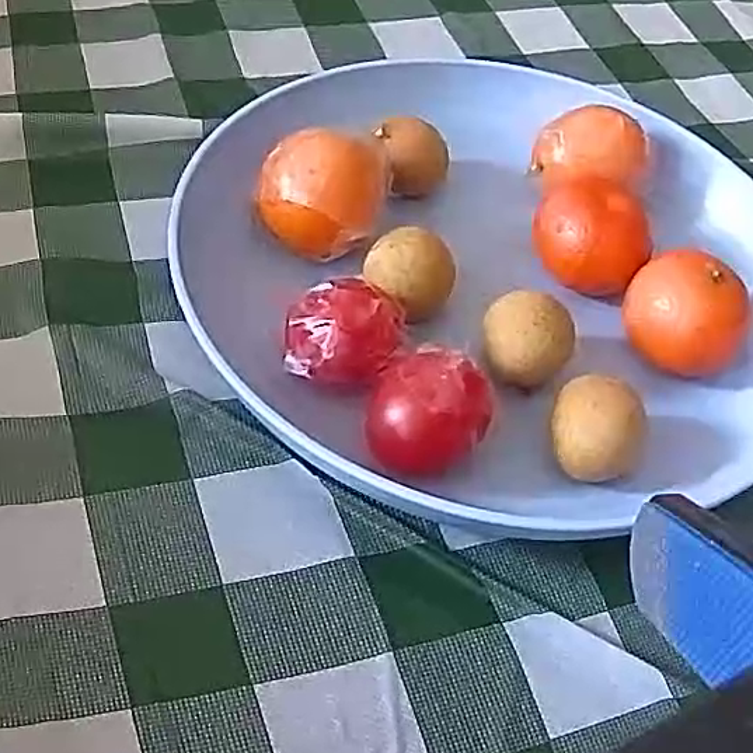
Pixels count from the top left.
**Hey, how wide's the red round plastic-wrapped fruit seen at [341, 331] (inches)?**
1 inch.

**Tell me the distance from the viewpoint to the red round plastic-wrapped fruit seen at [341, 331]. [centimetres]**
26 centimetres.

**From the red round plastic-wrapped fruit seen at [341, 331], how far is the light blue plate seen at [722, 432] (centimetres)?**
11 centimetres.

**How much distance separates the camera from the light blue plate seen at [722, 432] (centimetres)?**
27 centimetres.

